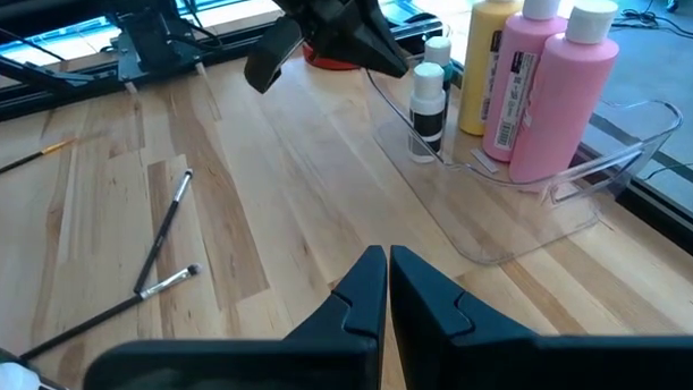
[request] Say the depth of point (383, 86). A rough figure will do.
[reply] It's about 516 mm away.
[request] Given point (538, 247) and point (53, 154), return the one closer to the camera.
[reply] I'd say point (538, 247).
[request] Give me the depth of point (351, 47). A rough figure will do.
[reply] Roughly 300 mm.
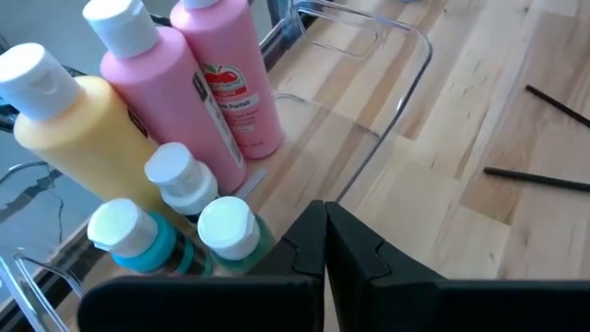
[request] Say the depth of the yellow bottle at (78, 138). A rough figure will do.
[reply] It's about 143 mm away.
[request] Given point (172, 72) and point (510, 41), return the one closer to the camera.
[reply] I'd say point (172, 72).
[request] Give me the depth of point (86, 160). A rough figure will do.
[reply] Roughly 151 mm.
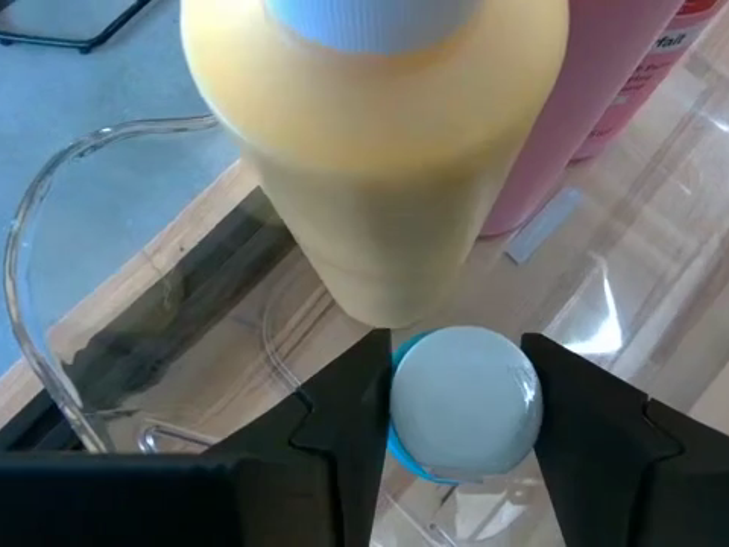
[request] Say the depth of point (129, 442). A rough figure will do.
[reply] It's about 183 mm away.
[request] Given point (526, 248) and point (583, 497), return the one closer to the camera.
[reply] I'd say point (583, 497).
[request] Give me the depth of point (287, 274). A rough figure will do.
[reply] Roughly 192 mm.
